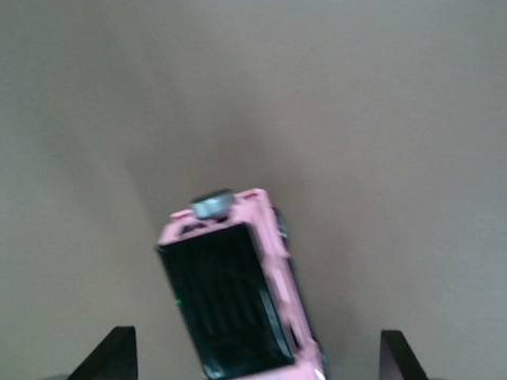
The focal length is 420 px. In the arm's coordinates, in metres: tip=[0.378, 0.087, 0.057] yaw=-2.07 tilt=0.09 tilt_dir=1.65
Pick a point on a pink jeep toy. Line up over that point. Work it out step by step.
Pink jeep toy: pixel (223, 250)
Where the gripper would land: (267, 316)
Gap right in the picture ≈ -0.018 m
Gap up in the picture ≈ 0.030 m
Picture right, in the arm's axes = (cos(yaw), sin(yaw)) = (cos(-2.07), sin(-2.07)) = (-0.479, -0.878)
Picture up, in the arm's axes = (-sin(yaw), cos(yaw)) = (0.878, -0.479)
Move = gap right × picture right + gap up × picture up = -0.018 × (-0.479, -0.878) + 0.030 × (0.878, -0.479) = (0.035, 0.001) m
New position = tip + move = (0.378, 0.087) + (0.035, 0.001) = (0.413, 0.088) m
Length of the move = √(0.035² + 0.001²) = 0.035 m
Already lined up (within 0.02 m)? 0.035 ≥ 0.02, so no
